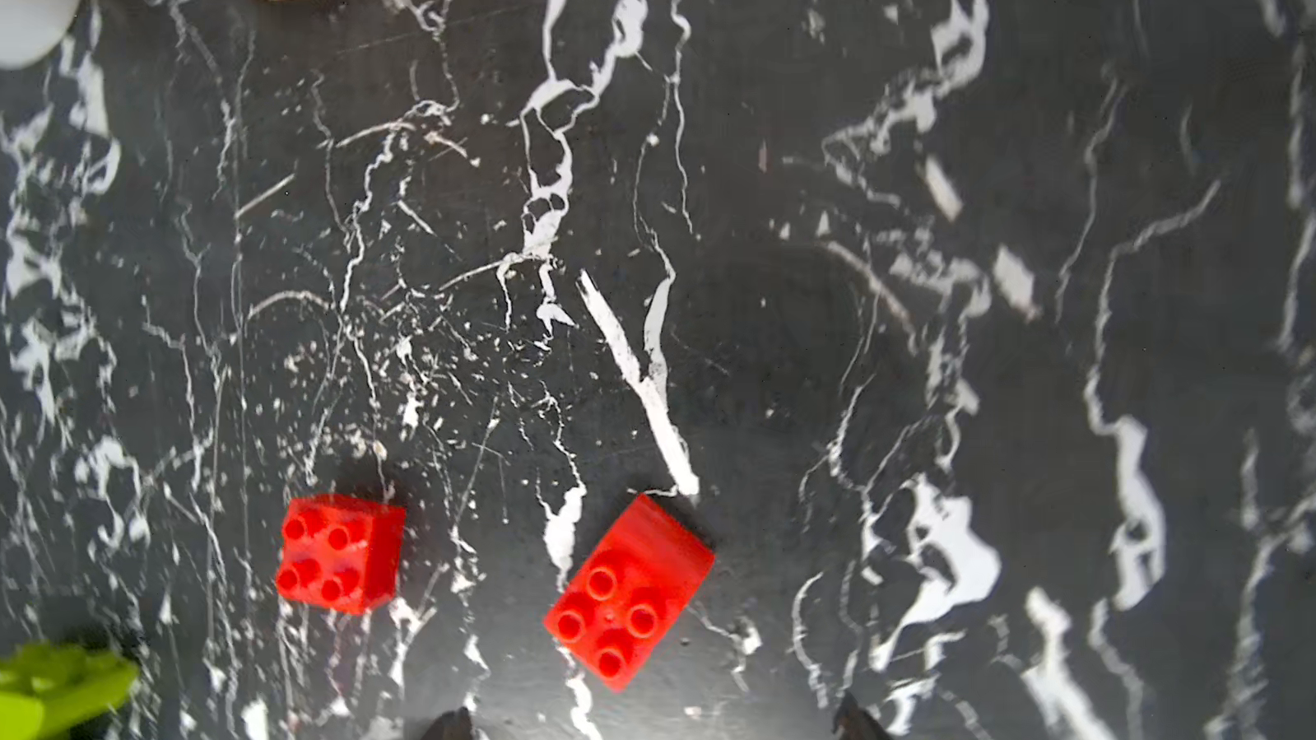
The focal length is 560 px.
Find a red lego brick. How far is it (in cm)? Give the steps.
Pixel: (638, 579)
Opposite edges: (587, 560), (671, 624)
Size in the image = √((671 − 587)² + (624 − 560)²) = 106 px
Physical size ≈ 3.1 cm
Distance = focal length × physical size ÷ size in the image = 560 × 3.1 ÷ 106 = 16.4 cm
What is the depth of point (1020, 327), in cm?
17.2
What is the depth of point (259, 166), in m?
0.210
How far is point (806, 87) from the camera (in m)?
0.181
